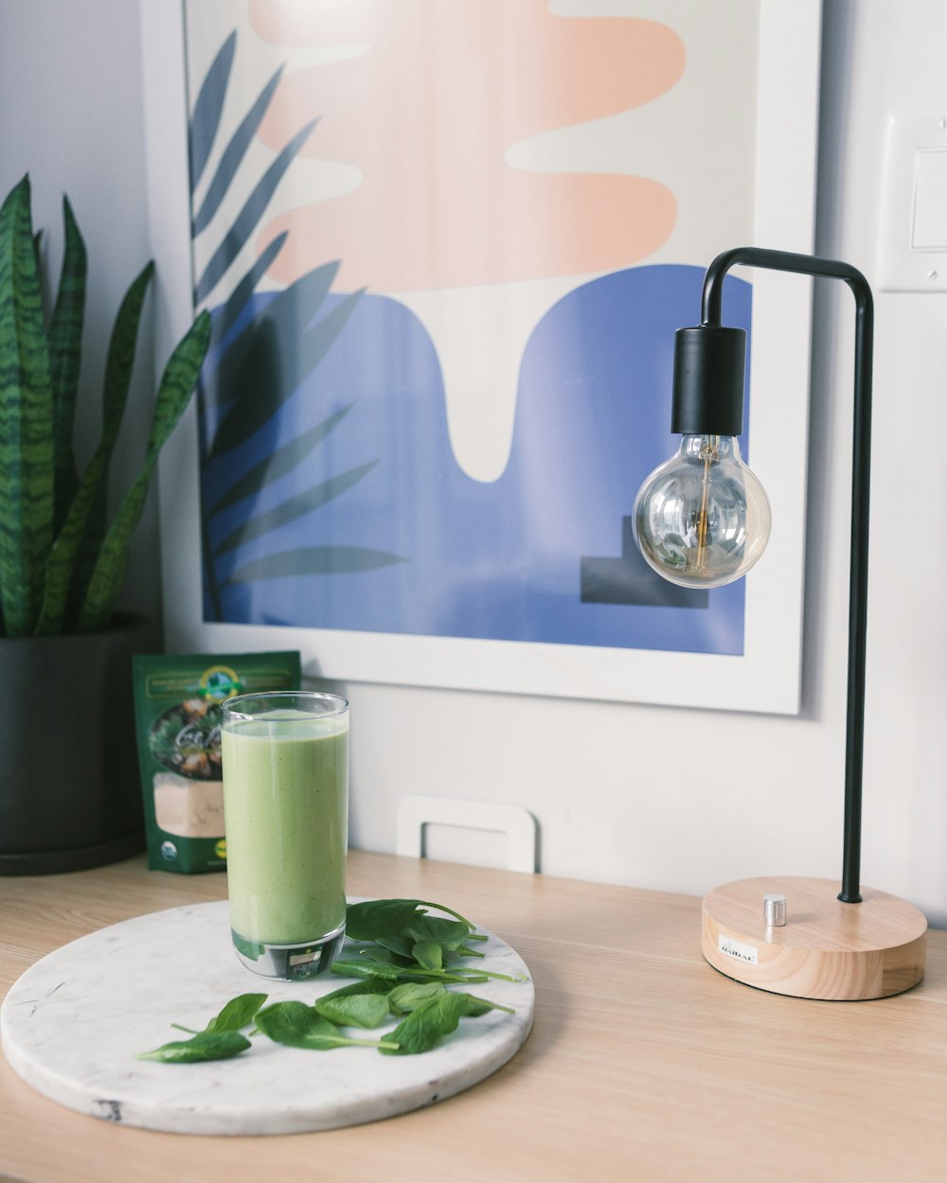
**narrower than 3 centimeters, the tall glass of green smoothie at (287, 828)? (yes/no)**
no

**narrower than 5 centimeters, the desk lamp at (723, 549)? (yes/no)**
no

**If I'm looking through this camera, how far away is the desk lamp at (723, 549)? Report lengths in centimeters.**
80.9

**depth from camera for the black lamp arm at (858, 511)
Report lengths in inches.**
35.0

